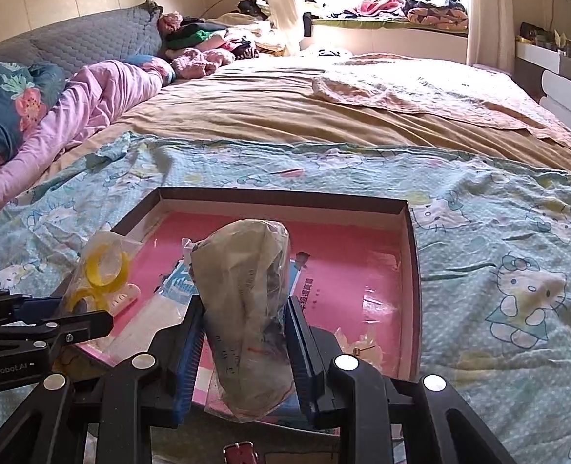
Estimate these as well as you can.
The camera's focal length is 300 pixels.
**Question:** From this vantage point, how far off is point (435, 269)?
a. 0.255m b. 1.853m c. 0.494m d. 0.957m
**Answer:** a.

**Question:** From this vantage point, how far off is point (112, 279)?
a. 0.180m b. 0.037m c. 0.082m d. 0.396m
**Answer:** a.

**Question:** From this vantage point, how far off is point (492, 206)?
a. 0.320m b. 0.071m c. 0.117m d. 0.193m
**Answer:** a.

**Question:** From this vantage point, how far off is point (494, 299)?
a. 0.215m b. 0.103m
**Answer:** a.

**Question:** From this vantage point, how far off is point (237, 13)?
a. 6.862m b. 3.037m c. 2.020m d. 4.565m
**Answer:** c.

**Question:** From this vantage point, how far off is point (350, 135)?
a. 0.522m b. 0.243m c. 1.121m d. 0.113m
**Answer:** a.

